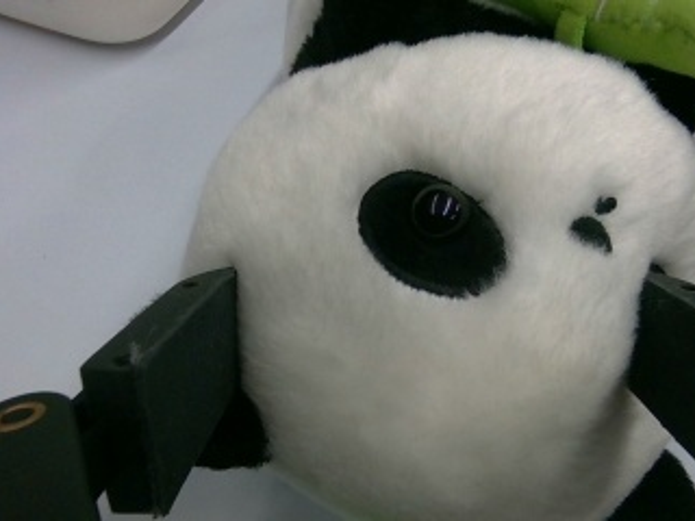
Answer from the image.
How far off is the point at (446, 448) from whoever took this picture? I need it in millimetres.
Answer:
around 86 millimetres
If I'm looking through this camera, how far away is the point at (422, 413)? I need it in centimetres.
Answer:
around 8.6 centimetres
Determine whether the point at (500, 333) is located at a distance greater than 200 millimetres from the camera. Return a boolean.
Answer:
false
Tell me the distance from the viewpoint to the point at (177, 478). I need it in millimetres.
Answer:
around 74 millimetres
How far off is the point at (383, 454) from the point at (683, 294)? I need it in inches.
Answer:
around 2.4 inches
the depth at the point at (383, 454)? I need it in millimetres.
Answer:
around 91 millimetres
